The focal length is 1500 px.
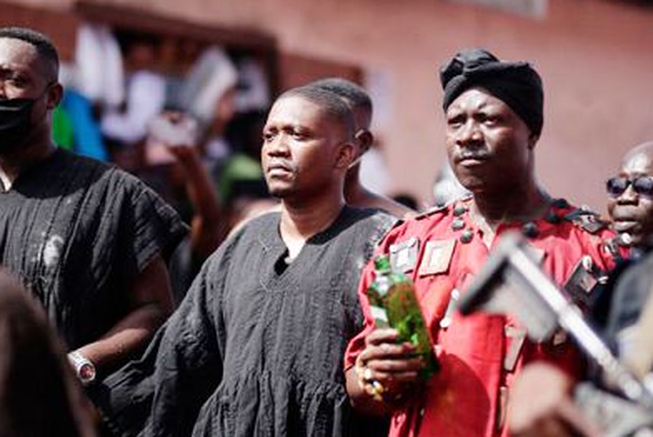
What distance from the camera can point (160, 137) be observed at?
9.80 meters

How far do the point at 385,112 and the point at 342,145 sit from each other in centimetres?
729

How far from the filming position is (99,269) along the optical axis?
5484 mm

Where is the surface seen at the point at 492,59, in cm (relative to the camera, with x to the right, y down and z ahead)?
(53, -51, 477)

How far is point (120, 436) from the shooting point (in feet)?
18.2

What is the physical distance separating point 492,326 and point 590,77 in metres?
10.8

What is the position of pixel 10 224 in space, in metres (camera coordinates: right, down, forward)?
(-1.16, 0.02, 5.49)

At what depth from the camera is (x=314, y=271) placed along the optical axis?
5.20 meters

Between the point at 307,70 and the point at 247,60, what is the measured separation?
0.64 meters

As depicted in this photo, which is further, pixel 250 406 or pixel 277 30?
pixel 277 30

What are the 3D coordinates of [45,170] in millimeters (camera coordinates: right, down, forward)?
(-1056, -179, 5617)

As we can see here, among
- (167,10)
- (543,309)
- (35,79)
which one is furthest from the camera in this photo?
(167,10)

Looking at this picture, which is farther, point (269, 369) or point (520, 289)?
point (269, 369)

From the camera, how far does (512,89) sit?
4723mm

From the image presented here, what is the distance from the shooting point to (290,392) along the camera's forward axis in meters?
5.02

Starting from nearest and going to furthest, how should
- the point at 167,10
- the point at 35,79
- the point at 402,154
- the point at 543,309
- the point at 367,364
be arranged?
the point at 543,309 → the point at 367,364 → the point at 35,79 → the point at 167,10 → the point at 402,154

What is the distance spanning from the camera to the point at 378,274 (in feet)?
14.7

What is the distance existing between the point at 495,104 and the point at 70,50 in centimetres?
604

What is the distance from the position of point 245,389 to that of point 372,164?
298 inches

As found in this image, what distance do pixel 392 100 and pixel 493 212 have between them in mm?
8216

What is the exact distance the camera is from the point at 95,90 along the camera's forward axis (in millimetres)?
10504

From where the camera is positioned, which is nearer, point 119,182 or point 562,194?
point 119,182

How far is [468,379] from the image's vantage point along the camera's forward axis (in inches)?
175
